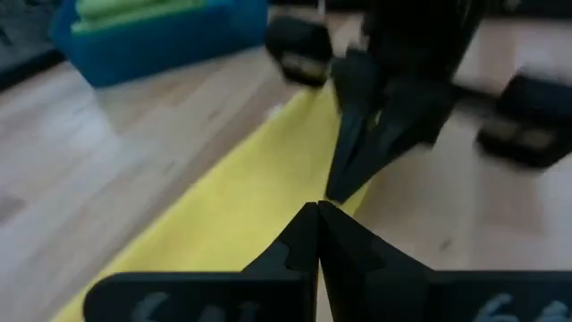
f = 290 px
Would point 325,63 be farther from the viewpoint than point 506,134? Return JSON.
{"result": true}
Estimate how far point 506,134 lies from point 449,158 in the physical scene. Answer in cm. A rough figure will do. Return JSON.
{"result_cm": 7}
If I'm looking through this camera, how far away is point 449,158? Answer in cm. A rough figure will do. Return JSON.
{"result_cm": 23}
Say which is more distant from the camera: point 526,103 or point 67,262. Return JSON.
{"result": "point 67,262"}
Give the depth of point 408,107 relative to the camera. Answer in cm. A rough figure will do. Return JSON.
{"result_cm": 16}
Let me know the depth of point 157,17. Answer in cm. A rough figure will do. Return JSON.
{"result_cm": 32}
